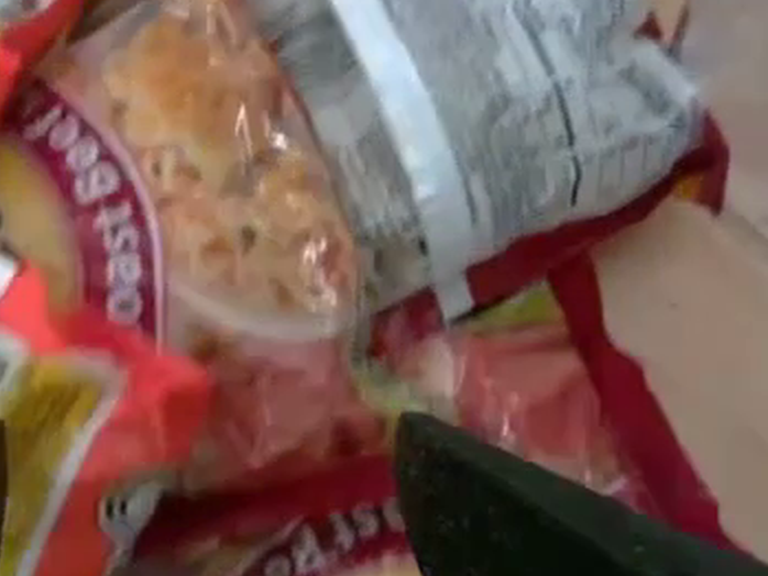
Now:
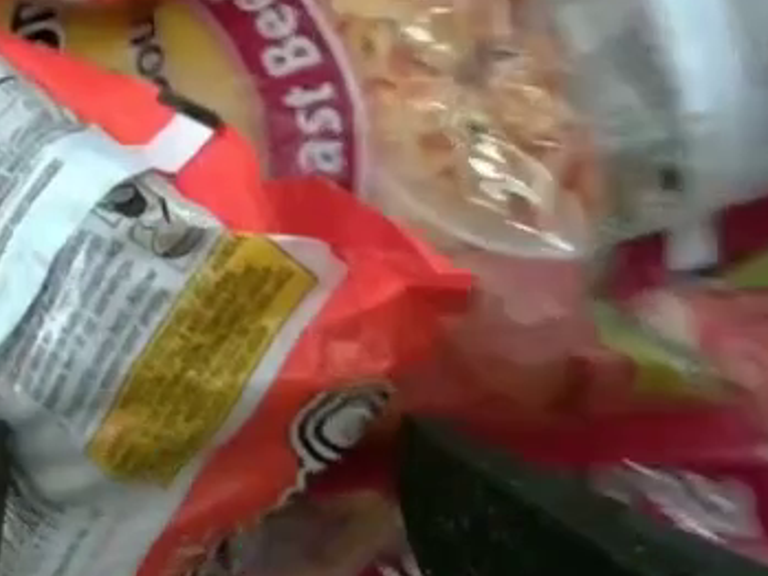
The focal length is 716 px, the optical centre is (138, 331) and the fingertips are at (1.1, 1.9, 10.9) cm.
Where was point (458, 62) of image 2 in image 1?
[231, 177]
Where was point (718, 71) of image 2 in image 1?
[437, 163]
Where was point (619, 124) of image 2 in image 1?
[375, 208]
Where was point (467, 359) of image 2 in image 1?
[254, 427]
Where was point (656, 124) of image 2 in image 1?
[402, 206]
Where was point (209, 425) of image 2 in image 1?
[35, 516]
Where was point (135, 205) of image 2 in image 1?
out of view
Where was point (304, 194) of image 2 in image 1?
[88, 320]
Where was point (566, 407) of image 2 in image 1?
[343, 454]
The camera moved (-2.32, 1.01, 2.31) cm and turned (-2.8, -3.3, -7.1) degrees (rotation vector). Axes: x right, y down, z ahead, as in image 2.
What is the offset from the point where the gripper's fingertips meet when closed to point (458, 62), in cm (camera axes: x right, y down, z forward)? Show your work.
In image 1: (231, 177)
Lens distortion: small
Without the rotation = (231, 177) rotated by (2.8, 3.3, 7.1) degrees = (296, 154)
Shift in x = 296 - 458 = -162 px
Pixels from centre = 296 - 138 = 158 px
Depth = (focal length × move right - pixels from centre × move ahead) / shift = (716 × (-2.32) - 158 × 2.31) / (-162) = (-1661.12 - 364.98) / (-162) = -2026.1 / (-162) = 12.5 cm
Right of the camera = (x - centre x) × depth / focal length = (458 - 138) × 12.5 / 716 = 5.6 cm
Down from the camera = (y - centre y) × depth / focal length = (62 - 331) × 12.5 / 716 = -4.7 cm
Offset = (right, down, depth) - fingertips = (5.6, -4.7, 12.5) - (1.1, 1.9, 10.9) = (4.5, -6.6, 1.6) cm
Is that point where the fingertips would close? no
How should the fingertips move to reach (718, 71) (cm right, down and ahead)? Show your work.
In image 1: (437, 163)
Lens distortion: small
Without the rotation = (437, 163) rotated by (2.8, 3.3, 7.1) degrees = (512, 163)
Shift in x = 512 - 718 = -206 px
Pixels from centre = 512 - 138 = 374 px
Depth = (focal length × move right - pixels from centre × move ahead) / shift = (716 × (-2.32) - 374 × 2.31) / (-206) = (-1661.12 - 863.94) / (-206) = -2525.06 / (-206) = 12.3 cm
Right of the camera = (x - centre x) × depth / focal length = (718 - 138) × 12.3 / 716 = 10.0 cm
Down from the camera = (y - centre y) × depth / focal length = (71 - 331) × 12.3 / 716 = -4.5 cm
Offset = (right, down, depth) - fingertips = (10.0, -4.5, 12.3) - (1.1, 1.9, 10.9) = (8.9, -6.4, 1.4) cm
Is that point where the fingertips would close? no
